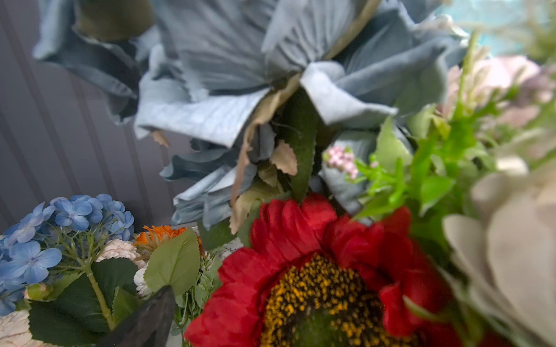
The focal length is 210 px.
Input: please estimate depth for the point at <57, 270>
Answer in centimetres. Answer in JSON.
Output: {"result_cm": 29.5}
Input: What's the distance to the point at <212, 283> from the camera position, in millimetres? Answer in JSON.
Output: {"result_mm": 295}
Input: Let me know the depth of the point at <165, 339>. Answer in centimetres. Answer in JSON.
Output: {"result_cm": 8.6}
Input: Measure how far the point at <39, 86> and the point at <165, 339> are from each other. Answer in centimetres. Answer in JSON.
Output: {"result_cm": 46.1}
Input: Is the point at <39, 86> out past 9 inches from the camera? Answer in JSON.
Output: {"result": true}
